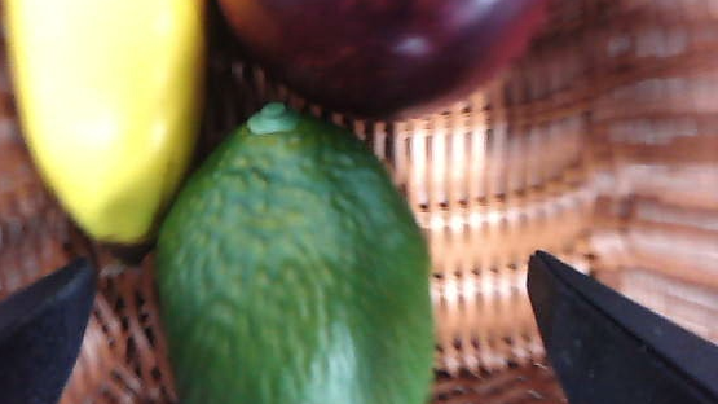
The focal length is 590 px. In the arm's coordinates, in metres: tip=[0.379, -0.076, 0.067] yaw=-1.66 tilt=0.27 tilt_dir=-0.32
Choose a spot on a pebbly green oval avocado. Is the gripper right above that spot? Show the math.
Pebbly green oval avocado: at (294, 277)
Where the gripper would land: (318, 271)
Gap right in the picture ~ -0.006 m
Gap up in the picture ~ 0.006 m
Picture right, in the arm's axes = (cos(yaw), sin(yaw)) = (cos(-1.66), sin(-1.66)) = (-0.089, -0.996)
Picture up, in the arm's axes = (-sin(yaw), cos(yaw)) = (0.996, -0.089)
Move = gap right * picture right + gap up * picture up = -0.006 * (-0.089, -0.996) + 0.006 * (0.996, -0.089) = (0.007, 0.005) m
New position = tip + move = (0.379, -0.076) + (0.007, 0.005) = (0.386, -0.071) m
Distance to move = sqrt(0.007**2 + 0.005**2) = 0.009 m
Lined up (within 0.02 m)? 0.009 < 0.02, so yes
